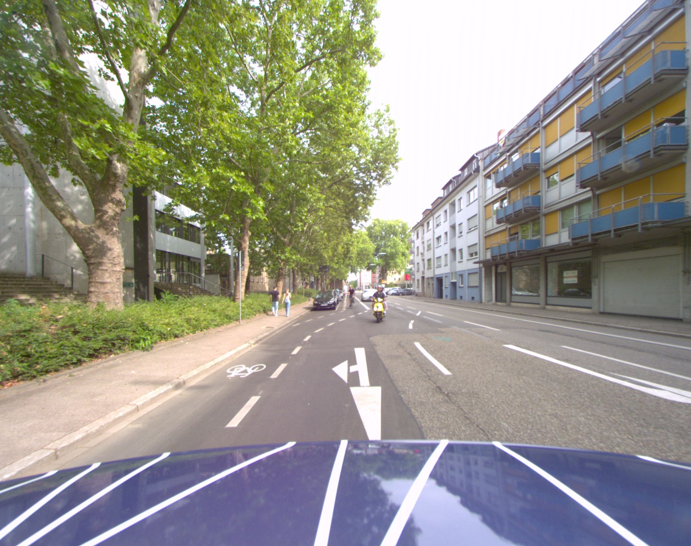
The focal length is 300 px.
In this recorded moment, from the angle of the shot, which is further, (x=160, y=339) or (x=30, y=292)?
(x=30, y=292)

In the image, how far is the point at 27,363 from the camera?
4.41 meters

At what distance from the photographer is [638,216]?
11.5m

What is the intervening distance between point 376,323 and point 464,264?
21645 millimetres

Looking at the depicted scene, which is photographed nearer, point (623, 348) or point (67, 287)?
point (623, 348)

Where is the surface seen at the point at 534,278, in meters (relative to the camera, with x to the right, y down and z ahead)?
(14.48, 0.50, 22.72)

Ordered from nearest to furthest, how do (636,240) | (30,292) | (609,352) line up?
(609,352)
(30,292)
(636,240)

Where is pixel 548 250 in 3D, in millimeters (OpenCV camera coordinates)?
(11617, -1255, 17156)

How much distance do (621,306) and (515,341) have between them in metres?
9.09

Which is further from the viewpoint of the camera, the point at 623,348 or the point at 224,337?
the point at 224,337

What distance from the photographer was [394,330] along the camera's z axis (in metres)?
11.2

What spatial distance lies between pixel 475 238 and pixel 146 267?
90.0ft

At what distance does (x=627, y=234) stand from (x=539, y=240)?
7165 mm

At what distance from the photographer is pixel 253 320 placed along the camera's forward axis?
1493cm

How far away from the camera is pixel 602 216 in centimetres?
1483

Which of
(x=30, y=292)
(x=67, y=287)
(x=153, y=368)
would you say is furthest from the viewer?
(x=67, y=287)

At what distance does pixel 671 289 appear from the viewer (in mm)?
11540

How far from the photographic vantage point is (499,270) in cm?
2468

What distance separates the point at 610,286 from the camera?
46.6 feet

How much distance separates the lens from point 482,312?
19459mm

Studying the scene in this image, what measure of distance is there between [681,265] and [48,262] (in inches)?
1046

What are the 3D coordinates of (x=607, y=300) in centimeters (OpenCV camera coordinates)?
(1273, 140, 1440)

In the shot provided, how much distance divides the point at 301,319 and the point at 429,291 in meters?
31.9
